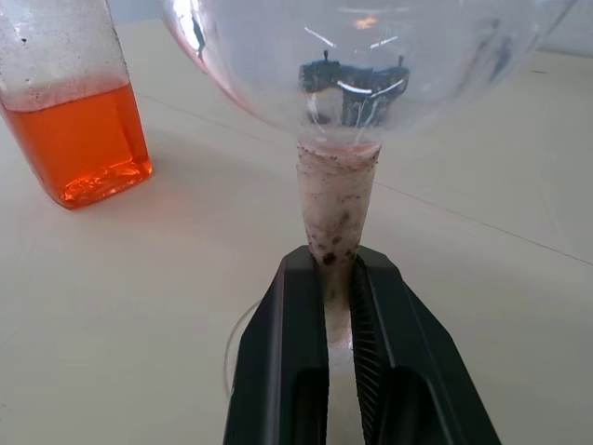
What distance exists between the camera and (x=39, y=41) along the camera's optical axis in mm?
156

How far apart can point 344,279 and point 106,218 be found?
159mm

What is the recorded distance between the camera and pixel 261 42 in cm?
7.3

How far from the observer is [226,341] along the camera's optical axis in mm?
133

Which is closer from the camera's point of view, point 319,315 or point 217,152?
point 319,315

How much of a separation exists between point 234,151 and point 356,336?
19.3 cm

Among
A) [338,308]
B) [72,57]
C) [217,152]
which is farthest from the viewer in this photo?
[217,152]

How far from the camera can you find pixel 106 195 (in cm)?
20.9

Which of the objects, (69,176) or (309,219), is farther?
(69,176)

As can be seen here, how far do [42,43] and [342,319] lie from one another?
173mm

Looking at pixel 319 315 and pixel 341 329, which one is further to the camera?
pixel 341 329

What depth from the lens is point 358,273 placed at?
0.082 m

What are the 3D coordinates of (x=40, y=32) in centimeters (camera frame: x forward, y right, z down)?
(15.5, -11.1, -8.3)

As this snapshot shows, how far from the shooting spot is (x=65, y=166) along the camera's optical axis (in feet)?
0.616

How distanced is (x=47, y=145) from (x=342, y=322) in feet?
0.561

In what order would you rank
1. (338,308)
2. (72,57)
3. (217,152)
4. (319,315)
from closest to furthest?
1. (319,315)
2. (338,308)
3. (72,57)
4. (217,152)

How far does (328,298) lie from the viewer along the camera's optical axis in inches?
3.51

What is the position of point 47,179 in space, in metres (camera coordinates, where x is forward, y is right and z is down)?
(0.188, -0.130, -0.023)

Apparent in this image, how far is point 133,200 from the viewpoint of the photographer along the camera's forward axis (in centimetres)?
20.9

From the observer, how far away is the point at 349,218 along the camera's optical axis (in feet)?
0.247

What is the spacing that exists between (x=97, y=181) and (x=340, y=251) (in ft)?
0.568

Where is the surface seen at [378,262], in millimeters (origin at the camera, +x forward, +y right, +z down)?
(83, 19, 9)

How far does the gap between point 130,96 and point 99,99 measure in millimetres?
16
